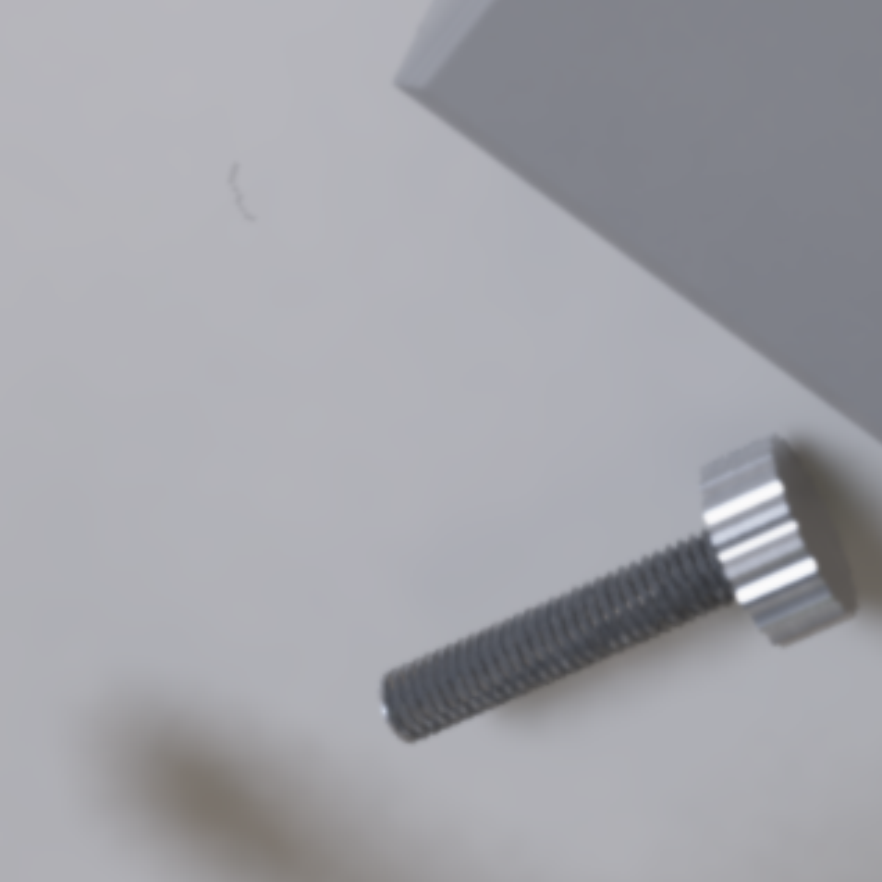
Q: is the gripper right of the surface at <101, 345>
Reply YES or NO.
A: YES
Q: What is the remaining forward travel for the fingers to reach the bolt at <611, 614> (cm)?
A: Roughly 0.7 centimetres ahead of the tips.
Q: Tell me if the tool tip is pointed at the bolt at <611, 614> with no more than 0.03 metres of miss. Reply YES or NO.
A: YES
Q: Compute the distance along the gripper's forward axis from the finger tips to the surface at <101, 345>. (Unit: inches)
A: Estimated 0.7 inches.
